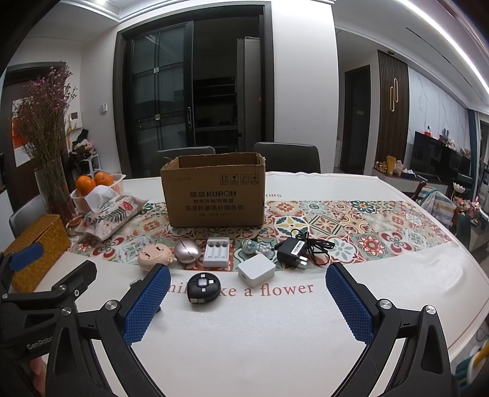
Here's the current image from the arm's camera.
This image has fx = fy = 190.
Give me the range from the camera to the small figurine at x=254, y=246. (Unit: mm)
~353 millimetres
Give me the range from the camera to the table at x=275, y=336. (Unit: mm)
~213 millimetres
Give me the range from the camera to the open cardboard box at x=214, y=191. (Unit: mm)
~391 millimetres
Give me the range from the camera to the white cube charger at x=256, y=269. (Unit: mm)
~298 millimetres
